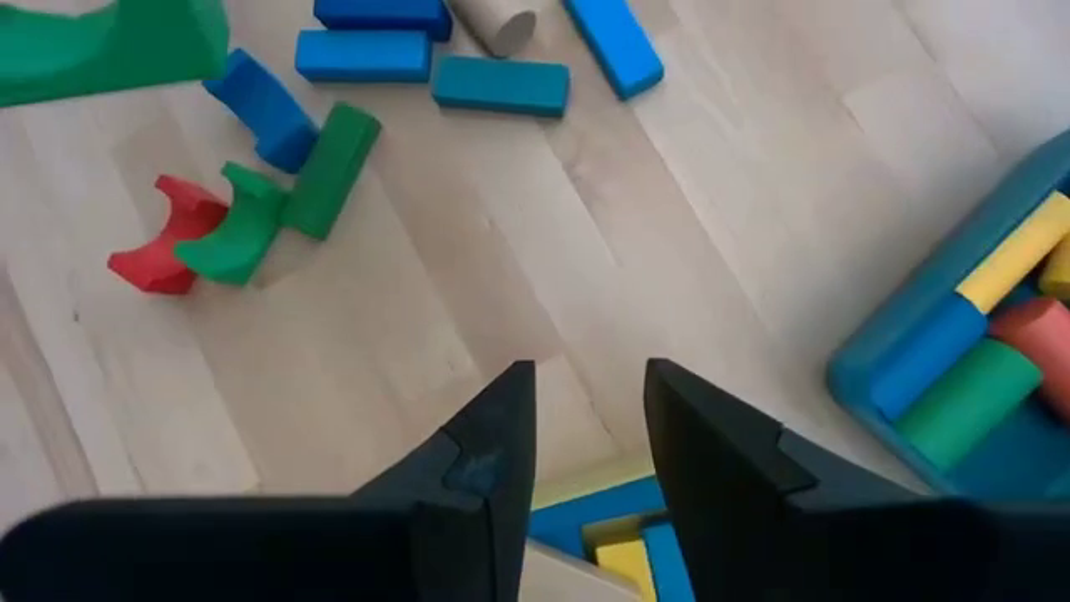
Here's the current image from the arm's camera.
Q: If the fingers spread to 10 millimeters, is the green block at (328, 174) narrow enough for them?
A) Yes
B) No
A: B)
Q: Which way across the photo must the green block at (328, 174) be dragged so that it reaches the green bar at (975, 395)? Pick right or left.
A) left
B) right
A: B)
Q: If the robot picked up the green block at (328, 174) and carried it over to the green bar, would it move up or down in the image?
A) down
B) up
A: A)
